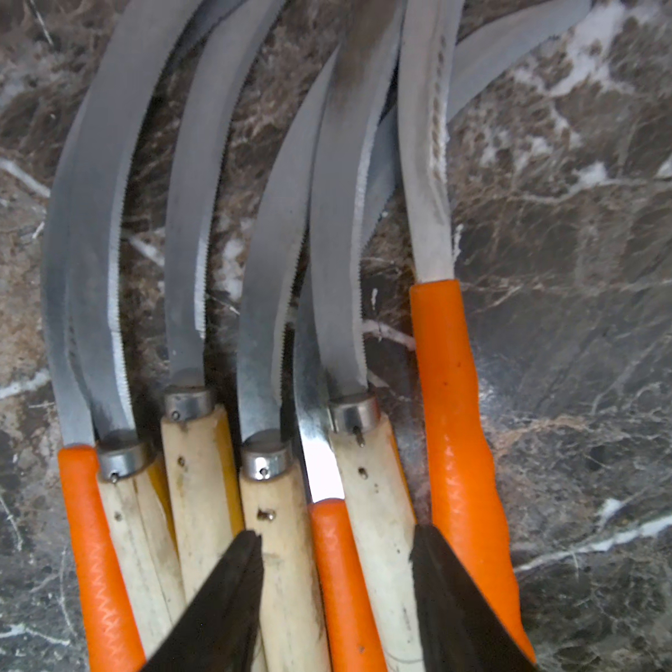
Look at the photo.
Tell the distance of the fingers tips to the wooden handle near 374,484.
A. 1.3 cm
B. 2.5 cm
B
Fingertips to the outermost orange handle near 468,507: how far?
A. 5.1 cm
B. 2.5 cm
A
